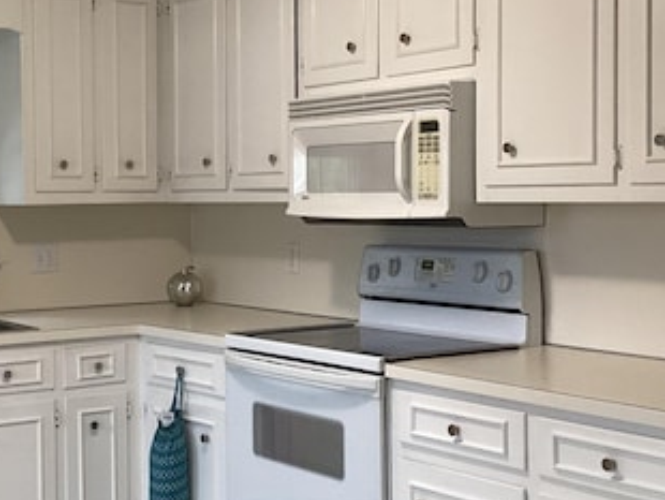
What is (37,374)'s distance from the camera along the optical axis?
13.1 feet

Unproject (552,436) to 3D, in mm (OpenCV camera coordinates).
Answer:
(492, 420, 2779)

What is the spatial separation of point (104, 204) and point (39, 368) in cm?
99

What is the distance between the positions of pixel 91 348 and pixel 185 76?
3.76 feet

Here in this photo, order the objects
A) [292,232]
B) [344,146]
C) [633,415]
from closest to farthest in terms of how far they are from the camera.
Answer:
[633,415] → [344,146] → [292,232]

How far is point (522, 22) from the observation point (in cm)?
329

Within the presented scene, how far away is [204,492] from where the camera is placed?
3967 millimetres

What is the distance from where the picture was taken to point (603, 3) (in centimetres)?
308

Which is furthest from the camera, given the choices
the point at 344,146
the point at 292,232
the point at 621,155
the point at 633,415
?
the point at 292,232

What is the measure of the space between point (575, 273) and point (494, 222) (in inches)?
10.7

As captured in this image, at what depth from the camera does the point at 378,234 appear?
418cm

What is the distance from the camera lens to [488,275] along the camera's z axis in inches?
143

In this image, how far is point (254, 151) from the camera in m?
4.29

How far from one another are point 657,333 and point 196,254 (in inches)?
91.7

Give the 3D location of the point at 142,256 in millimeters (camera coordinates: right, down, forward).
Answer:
(-794, 27, 5012)

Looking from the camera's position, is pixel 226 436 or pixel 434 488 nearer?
pixel 434 488

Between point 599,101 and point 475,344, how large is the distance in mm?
846

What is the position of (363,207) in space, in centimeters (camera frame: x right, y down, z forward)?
(9, -13, 368)

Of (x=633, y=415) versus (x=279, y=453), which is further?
(x=279, y=453)

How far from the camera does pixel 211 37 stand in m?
4.46

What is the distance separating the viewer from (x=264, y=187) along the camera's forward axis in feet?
13.9

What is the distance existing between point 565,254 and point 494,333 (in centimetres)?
31

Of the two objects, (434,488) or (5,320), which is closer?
(434,488)
